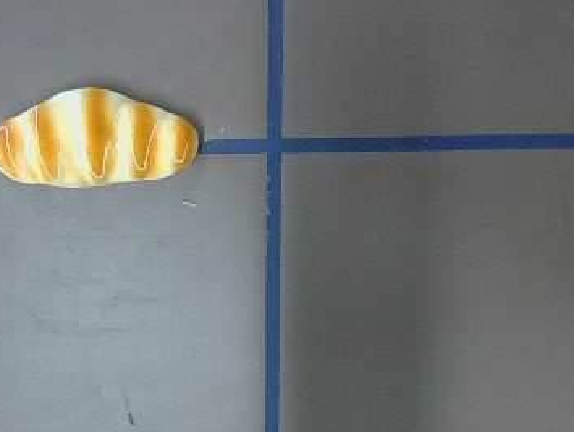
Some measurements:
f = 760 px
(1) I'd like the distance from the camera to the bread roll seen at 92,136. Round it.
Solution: 19 inches
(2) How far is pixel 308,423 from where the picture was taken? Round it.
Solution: 21 inches
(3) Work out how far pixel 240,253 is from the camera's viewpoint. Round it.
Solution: 20 inches
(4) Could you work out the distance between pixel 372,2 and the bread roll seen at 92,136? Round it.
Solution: 8 inches
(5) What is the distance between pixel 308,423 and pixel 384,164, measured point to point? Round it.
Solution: 7 inches
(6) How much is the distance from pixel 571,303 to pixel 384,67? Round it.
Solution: 8 inches
